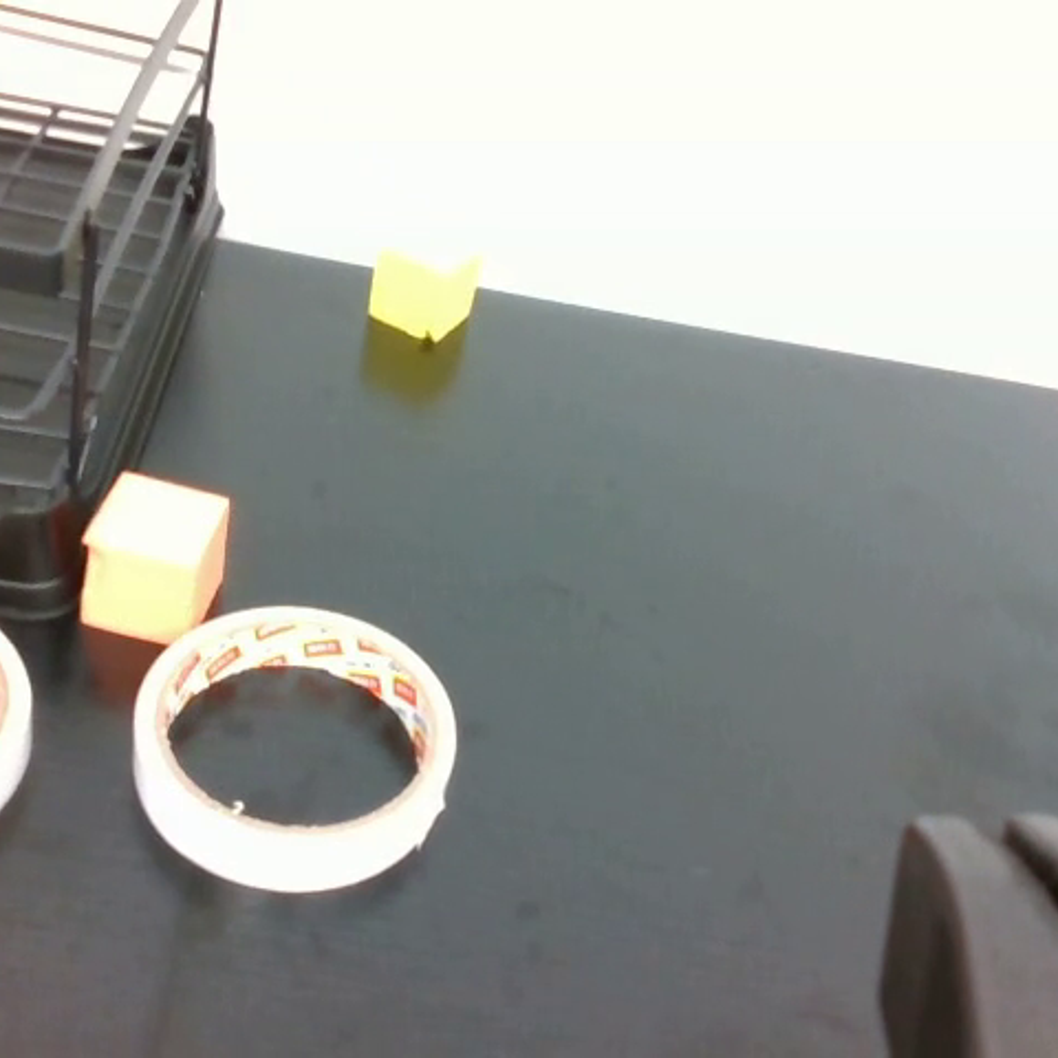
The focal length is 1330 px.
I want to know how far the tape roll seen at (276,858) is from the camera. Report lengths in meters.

0.365 m

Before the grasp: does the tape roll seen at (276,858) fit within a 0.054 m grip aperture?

no

